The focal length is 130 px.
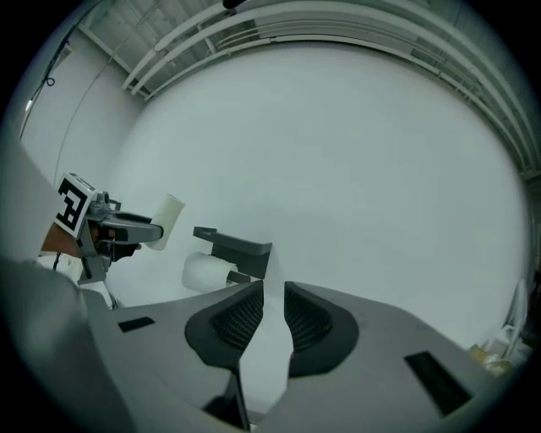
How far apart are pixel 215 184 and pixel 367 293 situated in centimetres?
52.6

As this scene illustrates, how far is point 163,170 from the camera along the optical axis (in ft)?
1.611

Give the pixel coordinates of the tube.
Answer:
(170, 212)

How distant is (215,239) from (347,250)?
0.296 meters

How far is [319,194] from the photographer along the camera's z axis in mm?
309

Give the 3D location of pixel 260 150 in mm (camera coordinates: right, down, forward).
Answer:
(-35, -202, 371)

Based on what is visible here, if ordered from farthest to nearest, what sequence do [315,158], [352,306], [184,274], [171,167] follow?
[171,167] > [315,158] > [184,274] > [352,306]

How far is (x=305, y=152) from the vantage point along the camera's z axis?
0.337 meters

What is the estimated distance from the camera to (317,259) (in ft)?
0.936

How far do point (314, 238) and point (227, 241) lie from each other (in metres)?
0.195

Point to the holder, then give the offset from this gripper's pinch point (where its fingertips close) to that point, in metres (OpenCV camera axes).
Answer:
[235,246], offset (-0.064, 0.006, 0.132)

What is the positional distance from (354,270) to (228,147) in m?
0.530

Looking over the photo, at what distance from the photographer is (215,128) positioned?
1.475 feet

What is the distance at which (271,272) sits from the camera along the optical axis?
0.303 m

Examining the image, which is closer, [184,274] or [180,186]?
[184,274]

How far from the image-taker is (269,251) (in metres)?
0.311

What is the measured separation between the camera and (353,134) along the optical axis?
0.313 m

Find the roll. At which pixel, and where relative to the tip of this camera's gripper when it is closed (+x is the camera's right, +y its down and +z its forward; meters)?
(207, 273), offset (-0.130, 0.070, 0.135)

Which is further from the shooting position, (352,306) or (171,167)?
(171,167)

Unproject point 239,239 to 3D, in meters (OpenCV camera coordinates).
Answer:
(-0.065, 0.047, 0.248)
